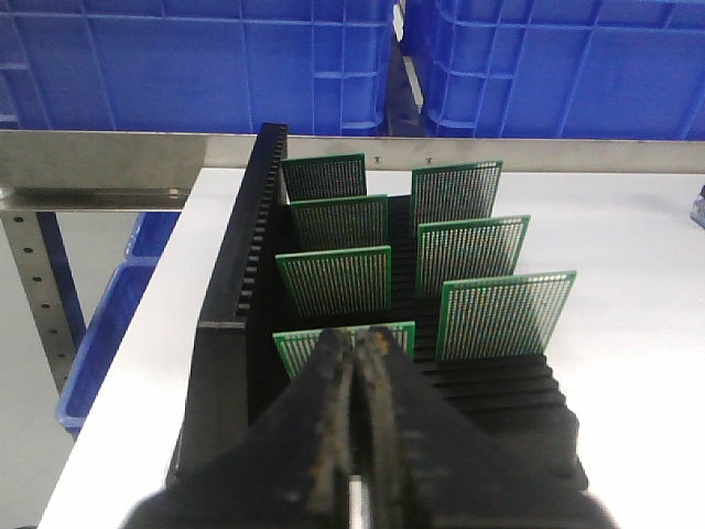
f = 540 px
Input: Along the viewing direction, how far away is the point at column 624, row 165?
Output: about 60.4 cm
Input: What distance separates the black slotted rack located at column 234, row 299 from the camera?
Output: about 24.0 cm
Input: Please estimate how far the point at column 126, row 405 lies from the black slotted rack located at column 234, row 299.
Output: about 11.9 cm
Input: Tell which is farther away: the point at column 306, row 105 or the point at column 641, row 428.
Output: the point at column 306, row 105
